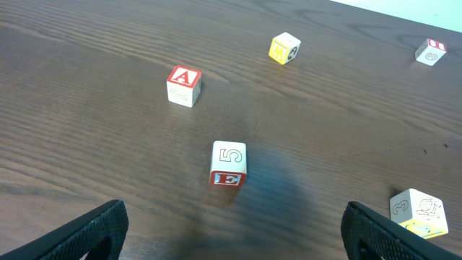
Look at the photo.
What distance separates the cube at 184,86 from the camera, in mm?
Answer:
248 mm
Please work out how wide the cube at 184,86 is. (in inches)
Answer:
1.5 in
